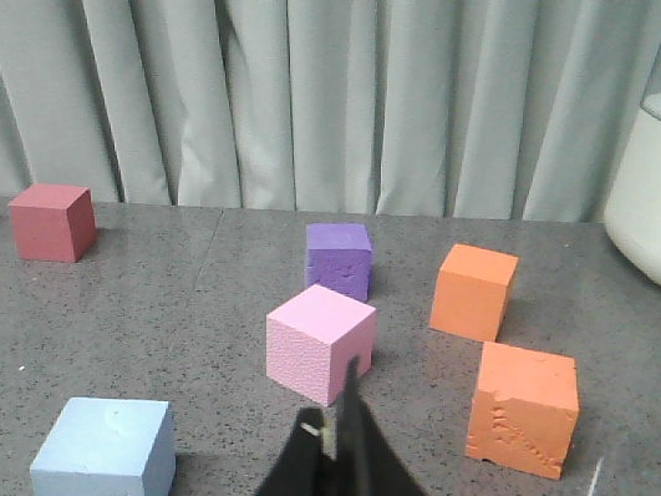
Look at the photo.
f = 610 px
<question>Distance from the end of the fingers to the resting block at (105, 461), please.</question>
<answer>25.5 cm</answer>
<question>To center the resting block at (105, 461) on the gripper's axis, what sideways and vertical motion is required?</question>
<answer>12.2 cm left, then 13.5 cm down</answer>
